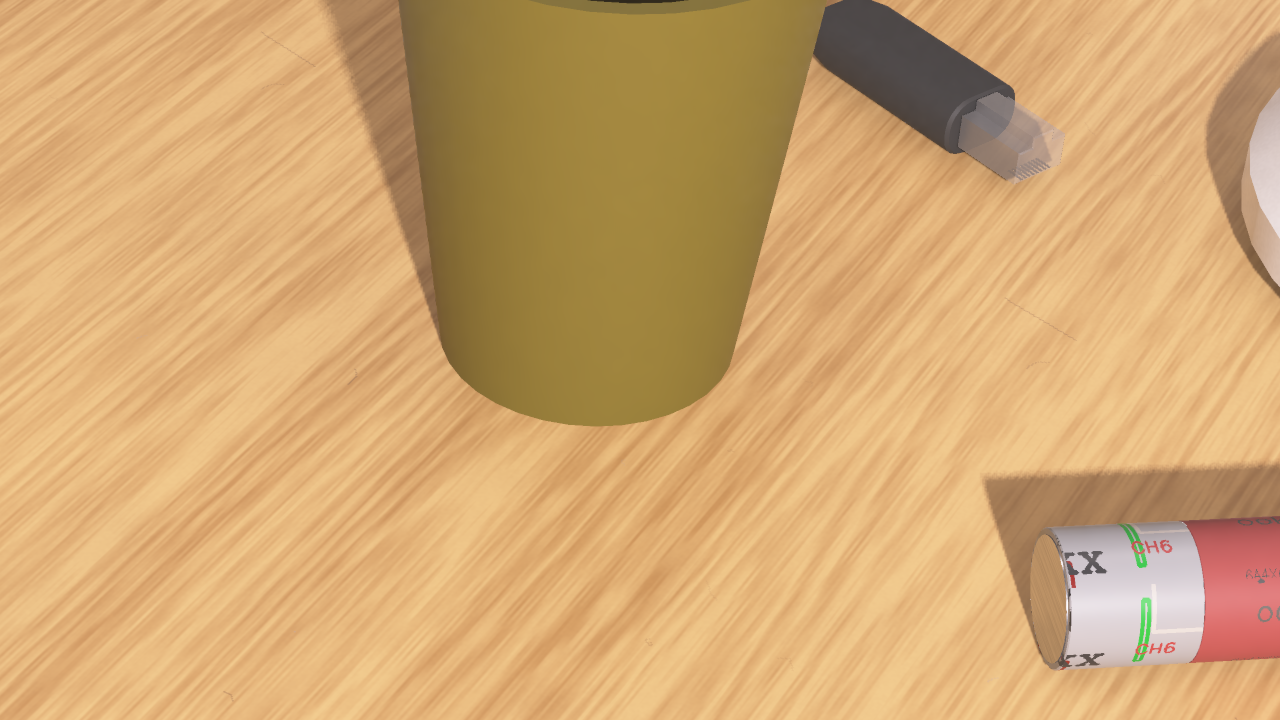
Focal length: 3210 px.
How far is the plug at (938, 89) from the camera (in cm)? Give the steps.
True size ~ 1.7 cm
Edges: (914, 128), (961, 55)
Apparent size = sqrt((961 - 914)**2 + (128 - 55)**2) = 87 px
Distance = focal length * true size / apparent size = 3210 * 1.7 / 87 = 62.7 cm
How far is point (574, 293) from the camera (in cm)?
49.3
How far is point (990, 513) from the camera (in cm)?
50.2
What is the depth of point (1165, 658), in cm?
46.8
